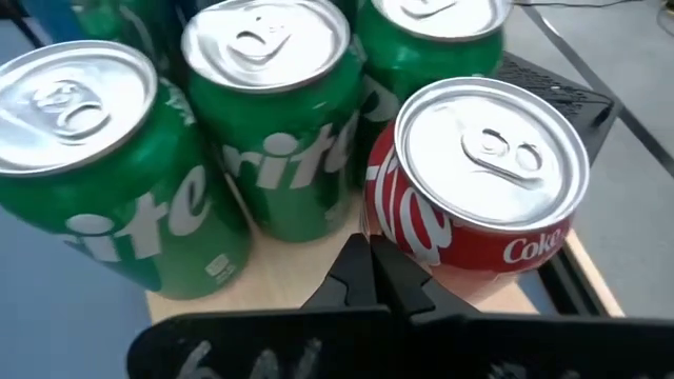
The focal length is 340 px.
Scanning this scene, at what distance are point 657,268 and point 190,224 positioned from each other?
4.837 ft

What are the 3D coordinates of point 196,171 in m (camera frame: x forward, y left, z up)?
(0.121, 0.051, 0.007)

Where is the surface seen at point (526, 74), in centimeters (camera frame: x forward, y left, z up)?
(76.6, -41.9, 26.4)

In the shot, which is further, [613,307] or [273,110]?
[613,307]

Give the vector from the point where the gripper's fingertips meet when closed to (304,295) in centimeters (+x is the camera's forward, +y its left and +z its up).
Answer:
(8.3, 3.0, -4.0)

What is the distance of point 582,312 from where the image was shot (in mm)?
220

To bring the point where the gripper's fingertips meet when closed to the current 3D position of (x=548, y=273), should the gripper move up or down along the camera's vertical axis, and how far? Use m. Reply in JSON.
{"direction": "down", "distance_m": 0.039}

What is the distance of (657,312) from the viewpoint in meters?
1.02

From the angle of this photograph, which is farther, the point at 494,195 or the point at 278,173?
the point at 278,173

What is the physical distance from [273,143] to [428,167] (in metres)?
0.05

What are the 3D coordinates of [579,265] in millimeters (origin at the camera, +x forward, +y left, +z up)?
(236, -167, -52)

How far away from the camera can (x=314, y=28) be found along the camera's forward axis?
11.4cm

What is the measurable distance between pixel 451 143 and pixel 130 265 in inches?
4.94

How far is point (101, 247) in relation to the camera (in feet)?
0.38

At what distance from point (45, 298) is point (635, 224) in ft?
5.13

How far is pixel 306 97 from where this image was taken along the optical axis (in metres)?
0.11

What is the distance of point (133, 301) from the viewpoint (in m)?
0.23

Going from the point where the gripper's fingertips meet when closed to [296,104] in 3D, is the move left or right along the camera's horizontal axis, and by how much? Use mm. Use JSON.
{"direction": "left", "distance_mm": 24}

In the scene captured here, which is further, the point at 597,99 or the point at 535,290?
the point at 597,99

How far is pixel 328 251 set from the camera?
8.10 inches

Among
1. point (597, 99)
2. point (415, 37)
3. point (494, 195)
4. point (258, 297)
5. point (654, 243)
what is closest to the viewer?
point (494, 195)

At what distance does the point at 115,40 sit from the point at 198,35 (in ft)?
0.15

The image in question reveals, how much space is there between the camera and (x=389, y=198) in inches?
4.14

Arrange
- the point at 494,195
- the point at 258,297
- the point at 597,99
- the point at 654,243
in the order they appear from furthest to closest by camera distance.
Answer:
1. the point at 654,243
2. the point at 597,99
3. the point at 258,297
4. the point at 494,195

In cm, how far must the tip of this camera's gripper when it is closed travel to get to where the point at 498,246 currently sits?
3.7

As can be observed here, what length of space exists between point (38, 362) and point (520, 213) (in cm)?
28.3

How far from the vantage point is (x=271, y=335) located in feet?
0.12
